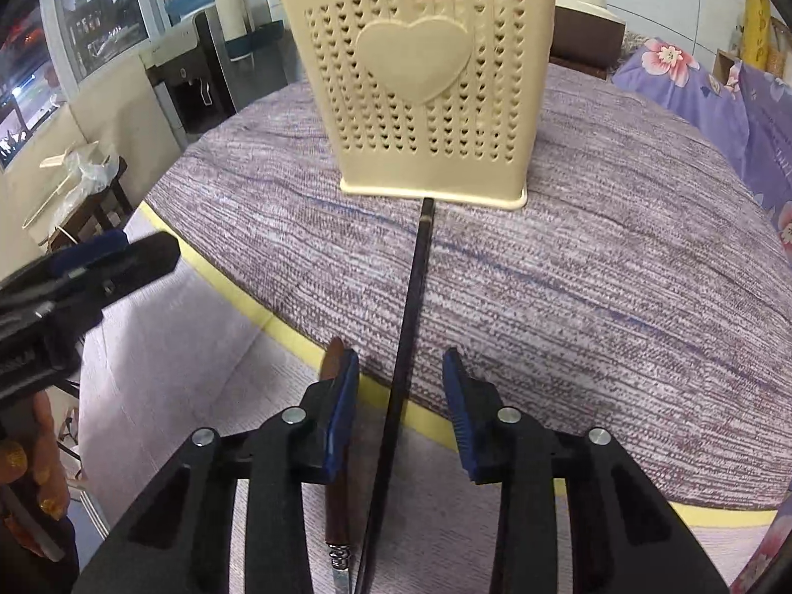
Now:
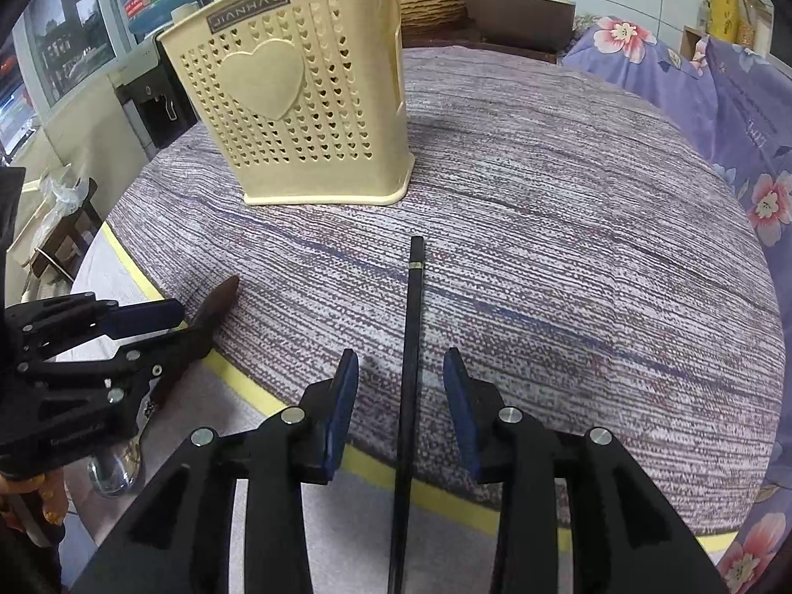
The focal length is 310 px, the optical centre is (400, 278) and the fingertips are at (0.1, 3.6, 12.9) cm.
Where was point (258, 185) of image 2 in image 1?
[367, 173]
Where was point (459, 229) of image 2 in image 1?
[584, 241]
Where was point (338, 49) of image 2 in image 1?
[513, 46]
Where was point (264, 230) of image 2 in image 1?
[378, 223]
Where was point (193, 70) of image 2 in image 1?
[321, 30]
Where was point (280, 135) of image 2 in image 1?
[415, 122]
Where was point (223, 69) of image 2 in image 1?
[365, 35]
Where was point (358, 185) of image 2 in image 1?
[487, 188]
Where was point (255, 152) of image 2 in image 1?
[374, 136]
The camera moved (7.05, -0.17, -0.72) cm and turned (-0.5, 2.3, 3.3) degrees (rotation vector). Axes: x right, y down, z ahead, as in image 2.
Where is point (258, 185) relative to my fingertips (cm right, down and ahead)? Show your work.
In image 1: (367, 173)
Lens distortion: too large to triangulate
Depth by eye ≈ 20.6 cm
Right of the camera ≈ -10.6 cm
Down from the camera ≈ -6.9 cm
Offset = (right, down, depth) - fingertips = (-10.6, -6.9, 20.6) - (0.1, 3.6, 12.9) = (-10.7, -10.5, 7.7) cm
Between the fingers? no
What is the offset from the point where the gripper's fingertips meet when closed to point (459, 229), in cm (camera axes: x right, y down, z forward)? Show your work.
In image 1: (584, 241)
Lens distortion: too large to triangulate
Depth by eye ≈ 17.7 cm
Right of the camera = (x - centre x) * depth / focal length = (459 - 400) * 17.7 / 310 = 3.4 cm
Down from the camera = (y - centre y) * depth / focal length = (229 - 278) * 17.7 / 310 = -2.8 cm
Offset = (right, down, depth) - fingertips = (3.4, -2.8, 17.7) - (0.1, 3.6, 12.9) = (3.3, -6.4, 4.8) cm
Between the fingers? no
